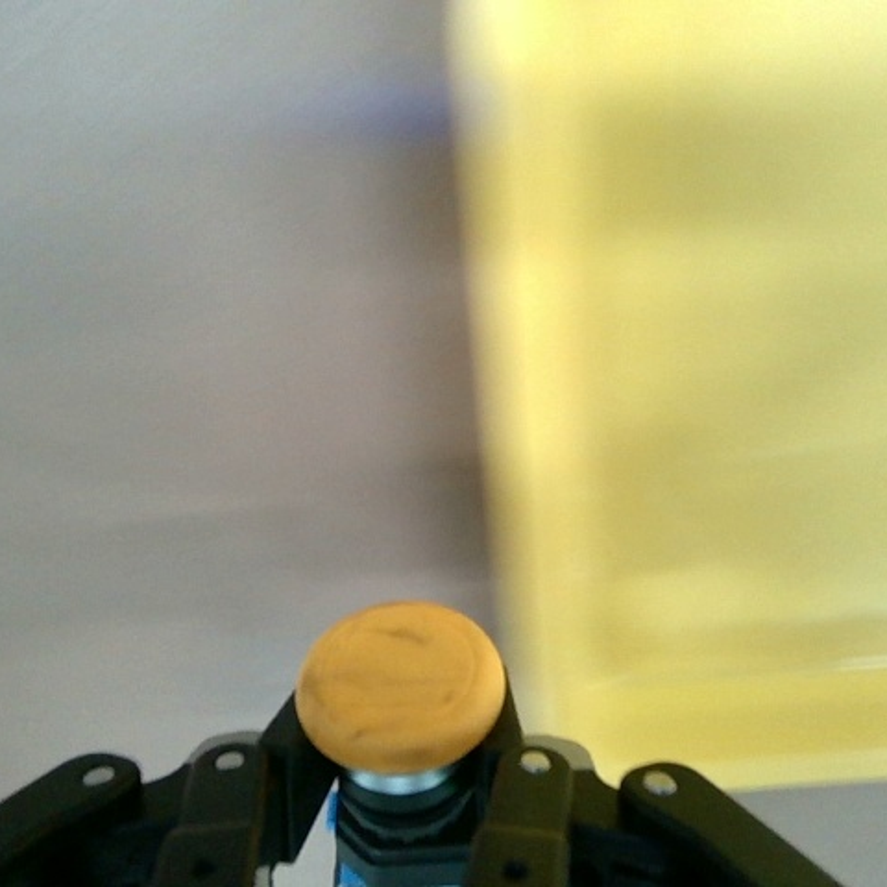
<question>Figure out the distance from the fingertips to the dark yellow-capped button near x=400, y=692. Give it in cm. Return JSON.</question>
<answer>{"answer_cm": 5.0}</answer>
